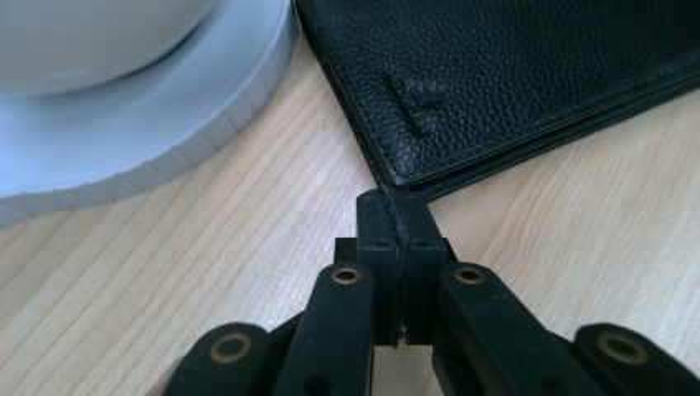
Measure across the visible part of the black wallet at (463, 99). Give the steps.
Actual span ~ 11.8 cm
Opposite edges: (340, 99), (666, 99)
Apparent span = 666 - 340 = 326 px
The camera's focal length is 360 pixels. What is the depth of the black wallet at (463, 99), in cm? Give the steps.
Depth = focal length * actual span / apparent span = 360 * 11.8 / 326 = 13.0 cm
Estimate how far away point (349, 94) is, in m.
0.125
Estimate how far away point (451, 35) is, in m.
0.131
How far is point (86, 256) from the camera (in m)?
0.122
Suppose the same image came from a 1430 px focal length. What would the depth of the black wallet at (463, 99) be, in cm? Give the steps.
Depth = focal length * actual span / apparent span = 1430 * 11.8 / 326 = 51.8 cm
